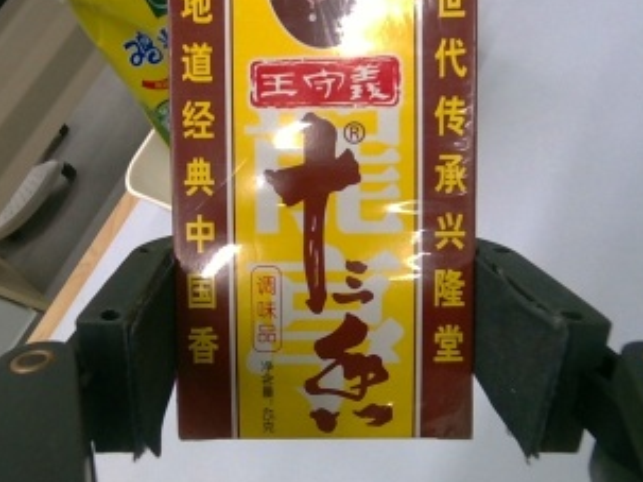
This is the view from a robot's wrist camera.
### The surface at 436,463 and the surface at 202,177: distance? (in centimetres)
21.0 centimetres.

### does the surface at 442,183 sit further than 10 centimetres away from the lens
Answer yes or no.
No.

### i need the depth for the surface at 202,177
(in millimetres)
78 millimetres.

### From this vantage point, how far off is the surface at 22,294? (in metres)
1.311 metres.

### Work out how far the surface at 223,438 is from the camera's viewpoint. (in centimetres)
8.2 centimetres.

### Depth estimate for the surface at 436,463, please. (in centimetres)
23.2 centimetres.

